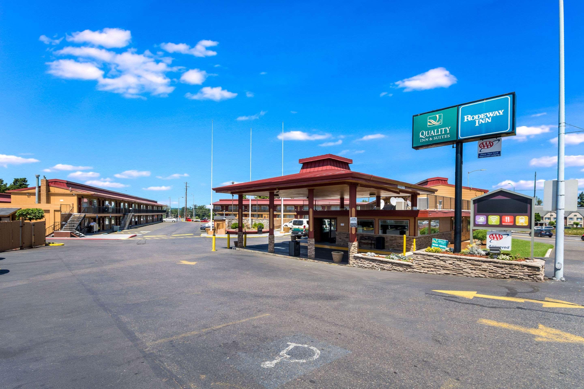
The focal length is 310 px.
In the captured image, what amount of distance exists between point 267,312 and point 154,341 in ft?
9.60

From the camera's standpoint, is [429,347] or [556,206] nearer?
[429,347]

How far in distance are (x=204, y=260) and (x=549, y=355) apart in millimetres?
16290

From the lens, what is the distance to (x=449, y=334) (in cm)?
689

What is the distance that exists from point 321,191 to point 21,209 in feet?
113

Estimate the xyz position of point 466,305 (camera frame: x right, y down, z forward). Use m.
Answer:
(5.09, 3.25, 9.05)

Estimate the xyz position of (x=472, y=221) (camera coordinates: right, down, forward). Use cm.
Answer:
(888, 131, 1520)

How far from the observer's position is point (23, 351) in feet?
20.2

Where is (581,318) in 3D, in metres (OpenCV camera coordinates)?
(7.44, 3.19, 7.98)

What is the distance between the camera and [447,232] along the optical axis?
2981 cm

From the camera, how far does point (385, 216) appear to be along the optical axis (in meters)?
24.1

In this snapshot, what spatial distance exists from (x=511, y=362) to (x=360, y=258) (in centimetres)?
1115

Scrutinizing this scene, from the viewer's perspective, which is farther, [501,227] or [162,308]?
[501,227]

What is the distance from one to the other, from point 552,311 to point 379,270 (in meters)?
7.85

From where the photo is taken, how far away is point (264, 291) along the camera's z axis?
10.8 m

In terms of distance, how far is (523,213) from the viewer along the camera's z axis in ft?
45.6

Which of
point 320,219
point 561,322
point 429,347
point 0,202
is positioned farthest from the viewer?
point 0,202

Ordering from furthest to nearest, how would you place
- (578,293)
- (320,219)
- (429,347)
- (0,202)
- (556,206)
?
(0,202), (320,219), (556,206), (578,293), (429,347)

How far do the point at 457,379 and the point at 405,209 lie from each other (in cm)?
2206

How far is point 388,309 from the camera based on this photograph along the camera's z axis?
8711 millimetres

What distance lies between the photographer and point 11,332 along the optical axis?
7.16m

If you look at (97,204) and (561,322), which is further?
(97,204)

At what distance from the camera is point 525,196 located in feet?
45.1
